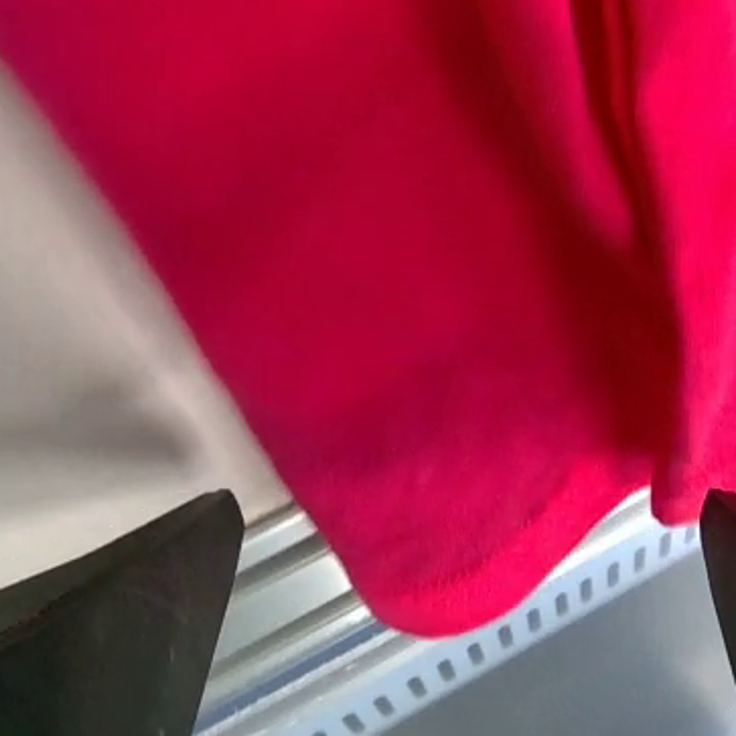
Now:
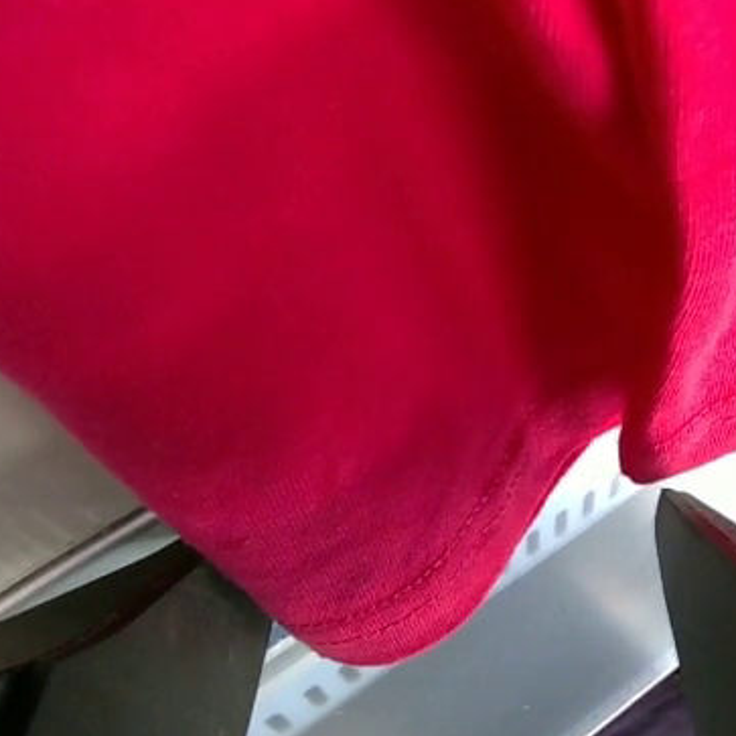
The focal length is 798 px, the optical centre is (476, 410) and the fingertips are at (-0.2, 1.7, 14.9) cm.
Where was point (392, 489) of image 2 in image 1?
[456, 496]
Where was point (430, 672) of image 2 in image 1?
[487, 709]
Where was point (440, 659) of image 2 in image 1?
[498, 697]
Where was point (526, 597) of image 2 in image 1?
[587, 645]
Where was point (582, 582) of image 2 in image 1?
[647, 642]
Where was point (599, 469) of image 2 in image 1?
[645, 524]
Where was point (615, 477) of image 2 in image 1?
[662, 533]
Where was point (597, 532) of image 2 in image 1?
[653, 591]
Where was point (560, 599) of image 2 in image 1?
[625, 653]
